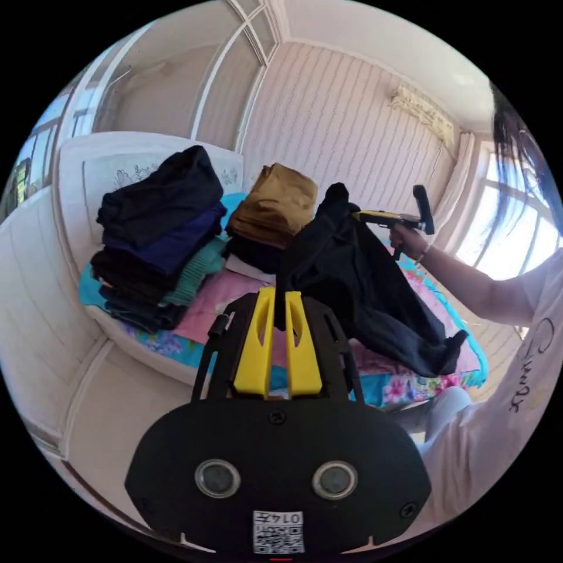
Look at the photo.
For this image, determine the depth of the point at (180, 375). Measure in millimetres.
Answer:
413 millimeters
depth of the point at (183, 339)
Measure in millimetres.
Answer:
405 millimeters
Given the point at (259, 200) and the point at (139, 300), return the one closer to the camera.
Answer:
the point at (139, 300)
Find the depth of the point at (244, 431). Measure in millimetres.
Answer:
41 millimeters
